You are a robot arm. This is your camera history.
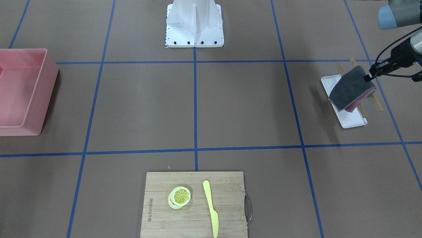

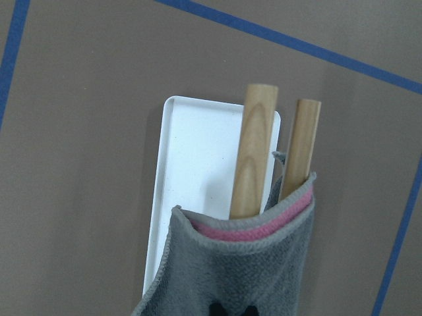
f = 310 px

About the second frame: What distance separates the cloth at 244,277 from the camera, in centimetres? 12.8cm
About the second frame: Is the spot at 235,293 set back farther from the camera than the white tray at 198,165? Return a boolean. False
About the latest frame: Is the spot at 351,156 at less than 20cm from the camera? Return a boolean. False
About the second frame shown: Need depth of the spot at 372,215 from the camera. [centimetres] 31.8cm
